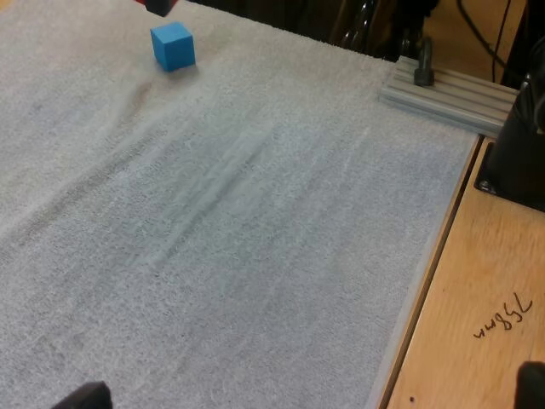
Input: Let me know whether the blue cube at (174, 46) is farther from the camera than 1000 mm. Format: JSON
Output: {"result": false}
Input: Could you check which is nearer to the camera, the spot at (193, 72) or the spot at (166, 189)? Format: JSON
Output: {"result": "spot at (166, 189)"}
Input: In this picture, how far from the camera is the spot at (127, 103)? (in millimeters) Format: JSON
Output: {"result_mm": 638}
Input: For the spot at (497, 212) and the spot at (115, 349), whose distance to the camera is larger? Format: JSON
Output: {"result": "spot at (497, 212)"}
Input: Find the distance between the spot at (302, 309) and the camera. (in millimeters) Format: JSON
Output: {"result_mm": 428}
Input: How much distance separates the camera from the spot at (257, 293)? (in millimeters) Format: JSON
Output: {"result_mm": 438}
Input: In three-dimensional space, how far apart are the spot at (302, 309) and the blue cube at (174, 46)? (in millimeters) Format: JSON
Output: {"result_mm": 380}
